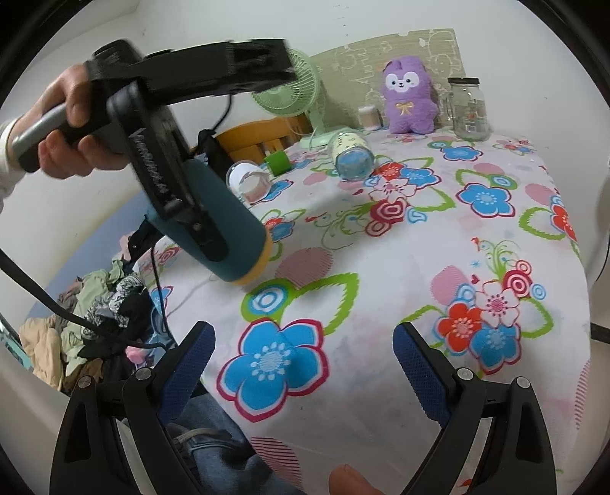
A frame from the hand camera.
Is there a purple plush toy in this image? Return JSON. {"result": true}
